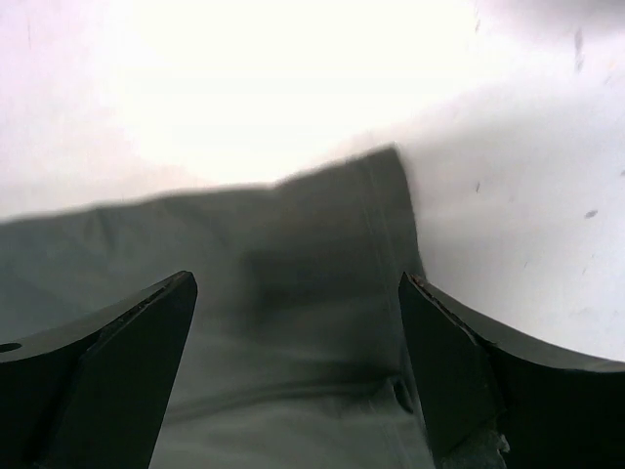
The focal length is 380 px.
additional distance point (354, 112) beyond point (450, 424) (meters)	0.07
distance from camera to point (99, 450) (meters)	0.08
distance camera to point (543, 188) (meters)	0.17
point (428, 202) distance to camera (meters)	0.18
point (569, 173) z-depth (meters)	0.17
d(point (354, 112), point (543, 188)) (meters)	0.09
